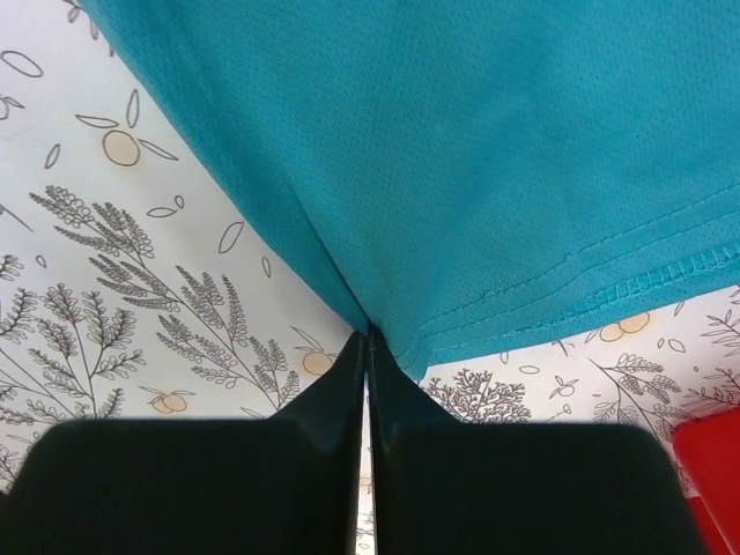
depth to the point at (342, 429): 2.9 inches
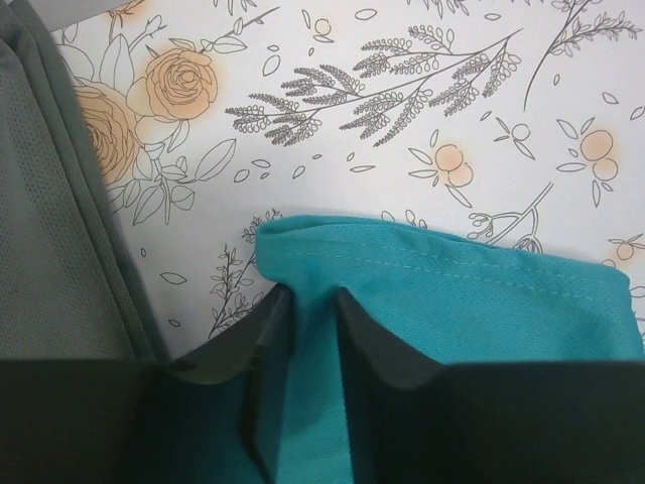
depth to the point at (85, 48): 5.6 inches
